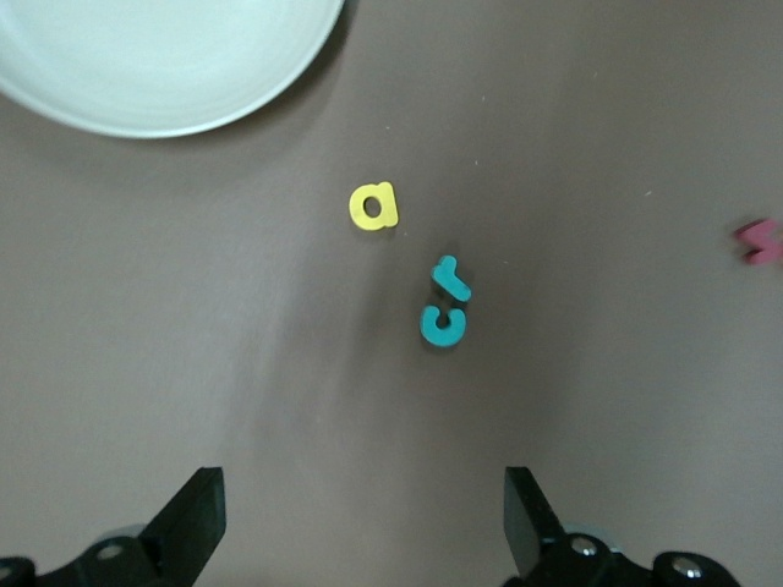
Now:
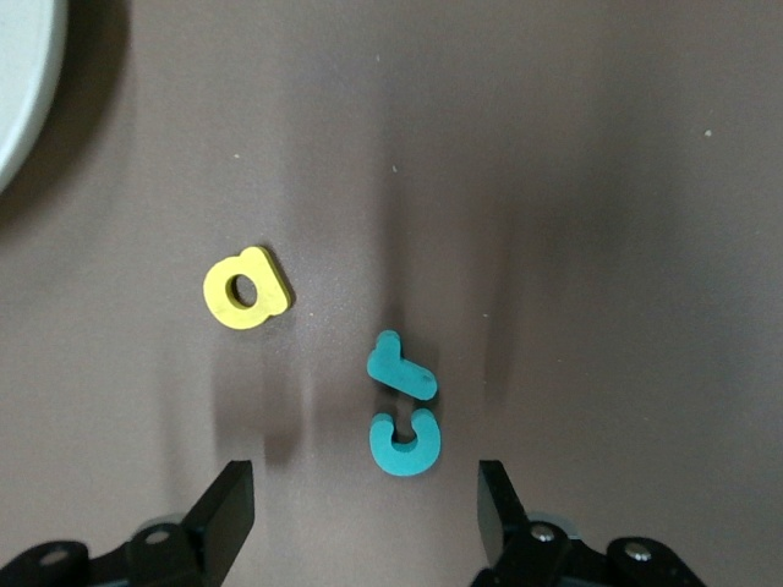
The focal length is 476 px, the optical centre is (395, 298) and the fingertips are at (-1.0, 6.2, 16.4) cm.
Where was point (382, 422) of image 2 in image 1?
[432, 308]
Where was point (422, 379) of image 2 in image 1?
[463, 288]
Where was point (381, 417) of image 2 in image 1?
[431, 306]
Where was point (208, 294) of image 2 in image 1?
[352, 203]
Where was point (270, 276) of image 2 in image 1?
[392, 202]
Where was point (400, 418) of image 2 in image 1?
[442, 310]
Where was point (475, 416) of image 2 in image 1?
[488, 320]
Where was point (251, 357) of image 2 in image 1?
[363, 249]
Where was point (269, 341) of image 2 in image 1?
[377, 242]
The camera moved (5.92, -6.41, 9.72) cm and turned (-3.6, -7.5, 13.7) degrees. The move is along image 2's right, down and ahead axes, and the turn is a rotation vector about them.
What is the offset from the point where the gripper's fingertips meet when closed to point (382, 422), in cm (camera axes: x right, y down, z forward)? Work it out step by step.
Match in image 1: (432, 308)
Lens distortion: small
Corrected for the turn = (432, 308) rotated by (3.6, 7.5, -13.7) degrees = (493, 261)
Shift in y = 261 − 422 = -161 px
Pixels from centre = 261 − 298 = -37 px
Depth = (focal length × move down − pixels from centre × move ahead) ÷ shift = (476 × (-6.41) − (-37) × 9.72) ÷ (-161) = (-3051.16 − (-359.64)) ÷ (-161) = -2691.52 ÷ (-161) = 16.7 cm
Right of the camera = (x − centre x) × depth ÷ focal length = (382 − 395) × 16.7 ÷ 476 = -0.5 cm
Down from the camera = (y − centre y) × depth ÷ focal length = (422 − 298) × 16.7 ÷ 476 = 4.4 cm
Offset = (right, down, depth) − fingertips = (-0.5, 4.4, 16.7) − (-1.0, 6.2, 16.4) = (0.5, -1.8, 0.3) cm
Between the fingers? no
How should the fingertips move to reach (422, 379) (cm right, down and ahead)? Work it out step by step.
Match in image 1: (463, 288)
Lens distortion: small
Corrected for the turn = (463, 288) rotated by (3.6, 7.5, -13.7) degrees = (520, 234)
Shift in y = 234 − 379 = -145 px
Pixels from centre = 234 − 298 = -64 px
Depth = (focal length × move down − pixels from centre × move ahead) ÷ shift = (476 × (-6.41) − (-64) × 9.72) ÷ (-145) = (-3051.16 − (-622.08)) ÷ (-145) = -2429.08 ÷ (-145) = 16.8 cm
Right of the camera = (x − centre x) × depth ÷ focal length = (422 − 395) × 16.8 ÷ 476 = 1.0 cm
Down from the camera = (y − centre y) × depth ÷ focal length = (379 − 298) × 16.8 ÷ 476 = 2.9 cm
Offset = (right, down, depth) − fingertips = (1.0, 2.9, 16.8) − (-1.0, 6.2, 16.4) = (2.0, -3.3, 0.4) cm
Between the fingers? no
